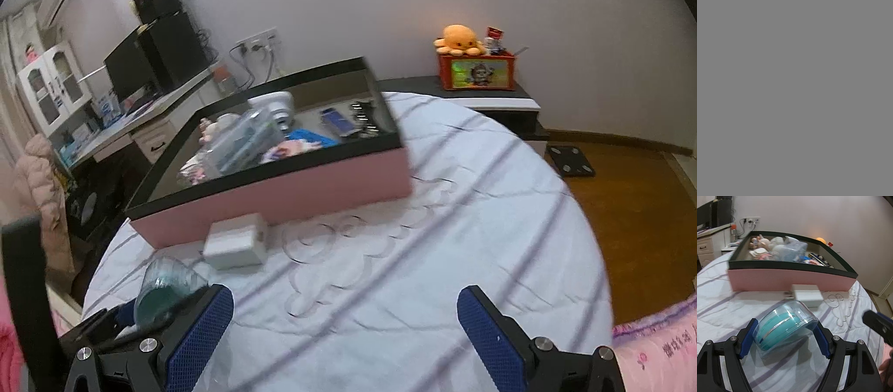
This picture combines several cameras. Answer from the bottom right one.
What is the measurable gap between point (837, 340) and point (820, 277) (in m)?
0.120

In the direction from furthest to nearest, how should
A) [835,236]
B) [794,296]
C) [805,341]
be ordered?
[835,236] → [794,296] → [805,341]

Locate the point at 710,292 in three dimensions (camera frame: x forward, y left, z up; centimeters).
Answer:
(11.6, 15.2, 0.4)

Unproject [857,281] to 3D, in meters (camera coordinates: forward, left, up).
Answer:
(0.302, -0.244, 0.048)

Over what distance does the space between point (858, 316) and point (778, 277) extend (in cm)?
19.9

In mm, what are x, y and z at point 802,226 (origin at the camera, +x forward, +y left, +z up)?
(987, -133, 888)

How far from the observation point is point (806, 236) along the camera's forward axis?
1097mm

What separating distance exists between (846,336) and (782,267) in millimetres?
161

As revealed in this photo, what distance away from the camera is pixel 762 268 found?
0.411 ft

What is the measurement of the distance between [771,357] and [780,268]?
0.124 metres

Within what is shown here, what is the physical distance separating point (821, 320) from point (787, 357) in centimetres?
8.2

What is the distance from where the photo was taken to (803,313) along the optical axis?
3.42 inches

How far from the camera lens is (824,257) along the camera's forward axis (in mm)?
323

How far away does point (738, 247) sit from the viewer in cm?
14.2

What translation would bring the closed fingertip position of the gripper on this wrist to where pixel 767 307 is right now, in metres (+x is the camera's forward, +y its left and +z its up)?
(0.007, 0.025, 0.015)

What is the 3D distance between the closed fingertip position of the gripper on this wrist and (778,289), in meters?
0.057

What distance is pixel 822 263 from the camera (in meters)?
0.265

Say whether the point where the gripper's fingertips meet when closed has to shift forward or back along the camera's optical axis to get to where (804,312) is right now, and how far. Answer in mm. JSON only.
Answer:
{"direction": "back", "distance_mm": 40}

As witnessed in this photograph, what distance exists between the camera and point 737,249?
14.2 centimetres

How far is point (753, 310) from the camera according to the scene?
126mm

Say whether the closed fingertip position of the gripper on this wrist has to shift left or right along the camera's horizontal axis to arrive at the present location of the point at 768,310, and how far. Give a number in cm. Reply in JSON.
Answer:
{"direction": "left", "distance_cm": 2.4}

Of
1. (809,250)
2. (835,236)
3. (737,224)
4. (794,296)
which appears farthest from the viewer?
(835,236)

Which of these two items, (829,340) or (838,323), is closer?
(829,340)

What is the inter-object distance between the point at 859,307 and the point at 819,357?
0.575 ft

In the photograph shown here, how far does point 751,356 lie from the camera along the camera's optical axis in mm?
82

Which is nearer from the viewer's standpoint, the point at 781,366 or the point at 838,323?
the point at 781,366
